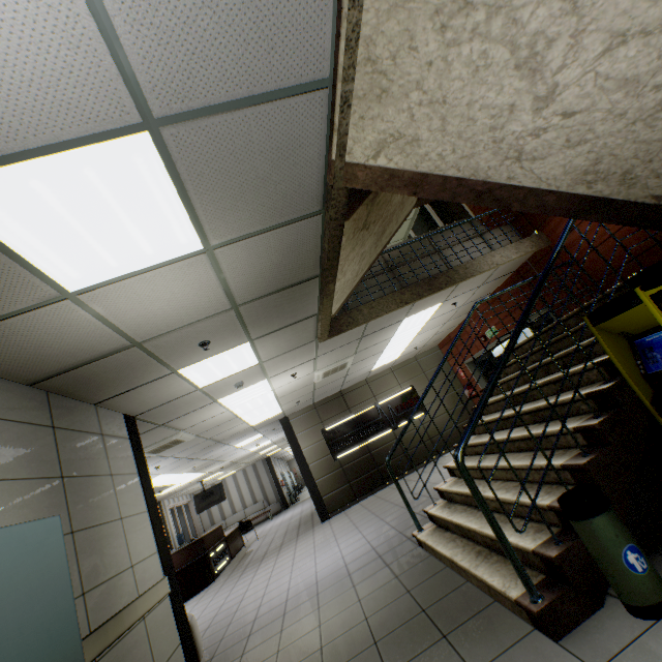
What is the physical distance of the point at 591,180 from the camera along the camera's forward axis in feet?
7.16

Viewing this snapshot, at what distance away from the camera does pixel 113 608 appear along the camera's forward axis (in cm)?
296

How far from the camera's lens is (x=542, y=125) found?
1899 mm

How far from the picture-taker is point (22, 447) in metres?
2.72

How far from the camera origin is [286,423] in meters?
10.7

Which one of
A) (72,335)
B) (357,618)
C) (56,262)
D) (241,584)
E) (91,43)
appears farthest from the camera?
(241,584)

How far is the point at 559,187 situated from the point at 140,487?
540 cm

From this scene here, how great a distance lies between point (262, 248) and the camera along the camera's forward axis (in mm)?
2836

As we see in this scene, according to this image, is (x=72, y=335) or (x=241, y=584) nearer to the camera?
(x=72, y=335)

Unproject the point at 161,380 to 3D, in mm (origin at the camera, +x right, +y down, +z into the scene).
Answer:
(-2158, 627, 4223)

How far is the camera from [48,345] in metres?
2.70

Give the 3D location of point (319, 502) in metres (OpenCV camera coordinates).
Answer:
(-0.36, 5.14, 9.94)

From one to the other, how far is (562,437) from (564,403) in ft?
1.20

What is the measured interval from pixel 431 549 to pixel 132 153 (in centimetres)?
472

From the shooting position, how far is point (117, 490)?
376cm

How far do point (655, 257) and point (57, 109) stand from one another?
709 centimetres

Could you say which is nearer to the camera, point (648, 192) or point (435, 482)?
point (648, 192)

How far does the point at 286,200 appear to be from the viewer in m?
2.47

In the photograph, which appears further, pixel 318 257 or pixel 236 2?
pixel 318 257

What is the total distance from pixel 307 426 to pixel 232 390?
17.7 ft

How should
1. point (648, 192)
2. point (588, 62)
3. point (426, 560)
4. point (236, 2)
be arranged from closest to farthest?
1. point (236, 2)
2. point (588, 62)
3. point (648, 192)
4. point (426, 560)

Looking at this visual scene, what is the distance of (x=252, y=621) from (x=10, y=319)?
16.8 ft

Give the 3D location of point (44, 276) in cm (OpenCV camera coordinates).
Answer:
(-184, -35, 213)
